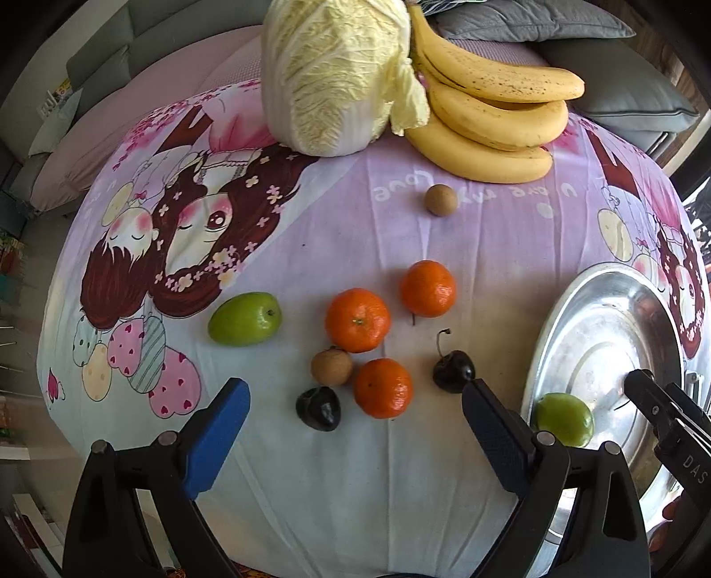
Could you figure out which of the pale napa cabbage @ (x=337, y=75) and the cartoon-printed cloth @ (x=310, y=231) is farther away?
the cartoon-printed cloth
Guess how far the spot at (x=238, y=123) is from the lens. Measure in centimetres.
25.6 centimetres
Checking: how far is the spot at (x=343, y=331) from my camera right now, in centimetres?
15.6 centimetres
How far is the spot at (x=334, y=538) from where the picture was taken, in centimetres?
14.2 centimetres
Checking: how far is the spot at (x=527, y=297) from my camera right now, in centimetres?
17.4 centimetres
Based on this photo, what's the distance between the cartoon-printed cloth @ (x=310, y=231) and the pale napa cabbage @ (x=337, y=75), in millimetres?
119 millimetres
